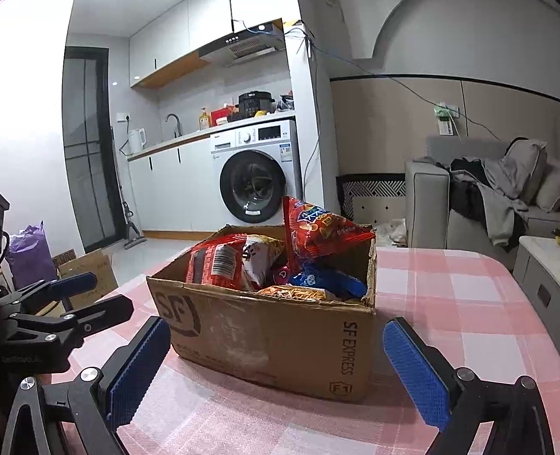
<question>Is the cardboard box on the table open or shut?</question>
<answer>The cardboard box is open at the top.</answer>
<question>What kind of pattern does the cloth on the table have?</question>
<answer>It has a pink and white checked pattern.</answer>
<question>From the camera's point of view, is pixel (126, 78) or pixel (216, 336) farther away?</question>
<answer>pixel (126, 78)</answer>
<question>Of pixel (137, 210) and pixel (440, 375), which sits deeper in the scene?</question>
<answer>pixel (137, 210)</answer>
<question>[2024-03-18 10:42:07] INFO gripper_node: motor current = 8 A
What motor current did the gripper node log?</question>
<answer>8 A</answer>
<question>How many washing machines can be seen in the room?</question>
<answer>Just one.</answer>
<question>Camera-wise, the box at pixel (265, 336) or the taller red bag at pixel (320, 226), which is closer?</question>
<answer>the box</answer>
